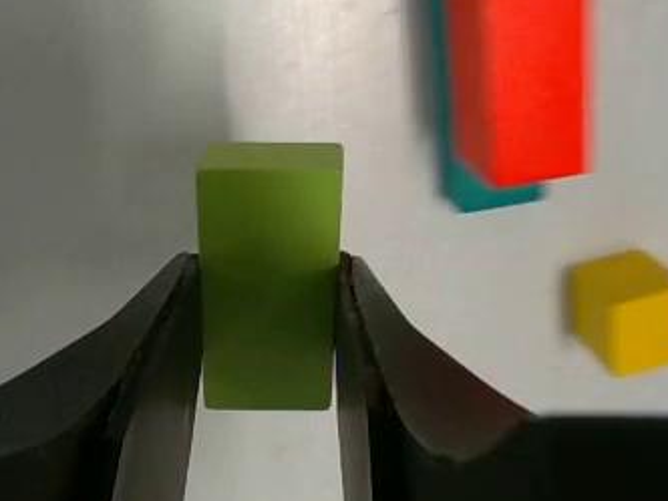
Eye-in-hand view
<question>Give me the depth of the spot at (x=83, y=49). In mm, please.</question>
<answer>188</answer>
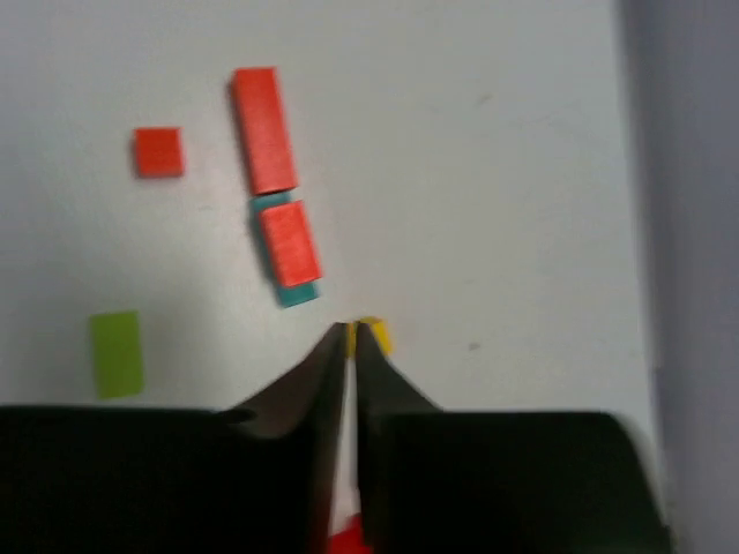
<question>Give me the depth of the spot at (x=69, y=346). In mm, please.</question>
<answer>265</answer>
